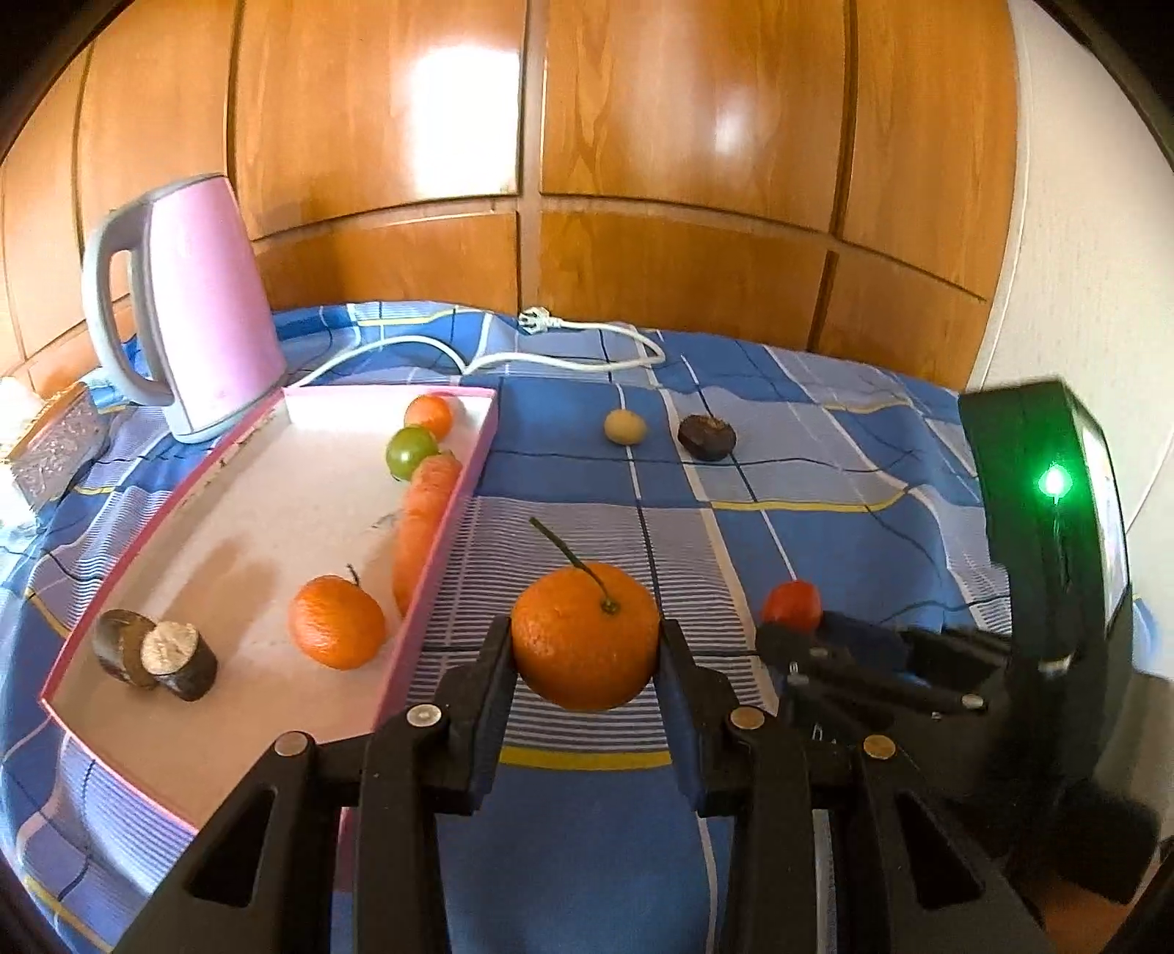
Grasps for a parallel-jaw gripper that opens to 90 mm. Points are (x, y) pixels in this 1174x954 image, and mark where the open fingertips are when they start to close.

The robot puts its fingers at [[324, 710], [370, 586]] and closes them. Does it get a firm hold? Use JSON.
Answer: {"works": true}

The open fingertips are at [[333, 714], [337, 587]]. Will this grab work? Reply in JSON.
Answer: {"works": true}

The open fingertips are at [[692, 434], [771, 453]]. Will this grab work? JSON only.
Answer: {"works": false, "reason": "finger_hits_object"}

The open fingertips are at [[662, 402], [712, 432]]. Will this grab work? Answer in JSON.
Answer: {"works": false, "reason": "finger_hits_object"}

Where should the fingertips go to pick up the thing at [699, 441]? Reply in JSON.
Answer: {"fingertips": [[665, 428], [748, 451]]}

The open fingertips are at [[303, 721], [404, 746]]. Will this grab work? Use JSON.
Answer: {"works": false, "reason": "off_balance"}

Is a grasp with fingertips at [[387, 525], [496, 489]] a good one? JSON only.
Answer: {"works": true}

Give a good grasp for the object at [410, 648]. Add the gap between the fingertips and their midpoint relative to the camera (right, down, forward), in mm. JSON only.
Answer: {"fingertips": [[386, 528], [481, 535]], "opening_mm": 51, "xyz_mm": [-76, 10, 218]}

